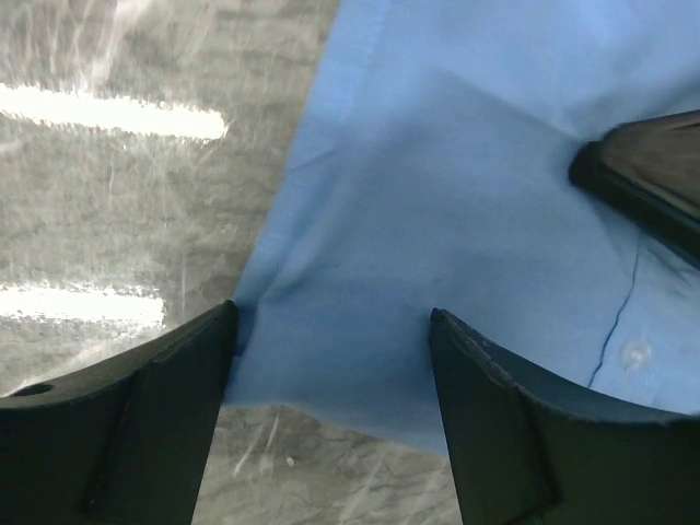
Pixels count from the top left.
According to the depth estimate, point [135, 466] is 8cm from the camera.
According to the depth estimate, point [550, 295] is 17cm from the camera.
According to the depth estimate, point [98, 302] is 14cm from the camera.
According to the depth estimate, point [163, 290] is 15cm from the camera.
